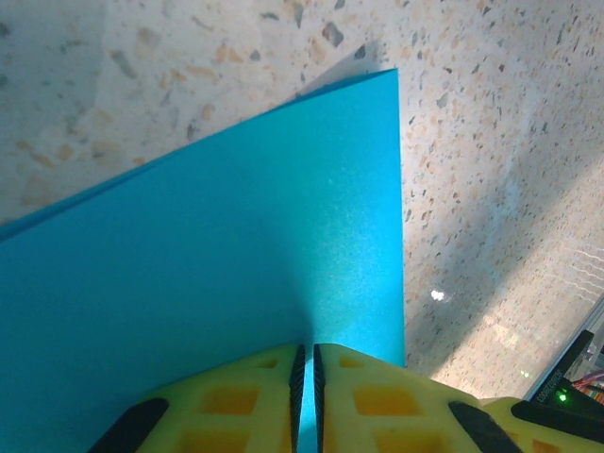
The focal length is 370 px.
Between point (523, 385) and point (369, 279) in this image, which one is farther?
point (523, 385)

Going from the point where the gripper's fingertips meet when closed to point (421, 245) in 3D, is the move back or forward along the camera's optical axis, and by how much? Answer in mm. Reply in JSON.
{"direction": "forward", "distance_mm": 18}

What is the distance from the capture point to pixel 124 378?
0.062m

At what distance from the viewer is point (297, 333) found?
0.086 meters

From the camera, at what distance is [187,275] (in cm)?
6.2

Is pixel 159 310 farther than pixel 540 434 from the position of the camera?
No

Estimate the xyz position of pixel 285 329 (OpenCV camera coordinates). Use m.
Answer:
(-0.004, 0.023, 0.083)

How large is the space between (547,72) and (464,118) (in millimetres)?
48

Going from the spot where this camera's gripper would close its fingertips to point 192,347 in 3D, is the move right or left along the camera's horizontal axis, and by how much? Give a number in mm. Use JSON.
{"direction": "left", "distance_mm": 22}

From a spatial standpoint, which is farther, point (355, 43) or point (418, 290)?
point (418, 290)

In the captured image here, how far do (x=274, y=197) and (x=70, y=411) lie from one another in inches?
1.90

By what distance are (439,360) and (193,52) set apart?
15.5cm

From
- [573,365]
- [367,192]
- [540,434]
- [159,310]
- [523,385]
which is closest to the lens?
[159,310]

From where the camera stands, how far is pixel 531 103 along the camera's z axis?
12.3 cm

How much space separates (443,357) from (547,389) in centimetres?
31.7

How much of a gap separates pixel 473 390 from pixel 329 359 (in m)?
0.181

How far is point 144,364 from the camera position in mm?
63

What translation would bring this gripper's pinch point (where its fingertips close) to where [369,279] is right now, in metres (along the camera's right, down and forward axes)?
(0.016, -0.020, 0.003)

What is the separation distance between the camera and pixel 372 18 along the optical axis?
0.068 m

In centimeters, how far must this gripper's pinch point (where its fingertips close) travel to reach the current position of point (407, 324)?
4.8

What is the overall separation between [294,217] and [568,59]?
4.87 inches

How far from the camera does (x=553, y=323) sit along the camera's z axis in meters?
0.294

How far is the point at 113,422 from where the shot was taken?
0.209ft

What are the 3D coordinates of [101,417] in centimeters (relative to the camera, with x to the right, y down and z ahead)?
(-3.4, 3.3, 6.2)

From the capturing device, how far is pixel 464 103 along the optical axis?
0.098 m

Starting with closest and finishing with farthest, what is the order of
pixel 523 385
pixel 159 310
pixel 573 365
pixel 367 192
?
pixel 159 310
pixel 367 192
pixel 523 385
pixel 573 365

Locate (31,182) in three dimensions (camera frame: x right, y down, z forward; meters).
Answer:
(-0.034, -0.005, 0.045)
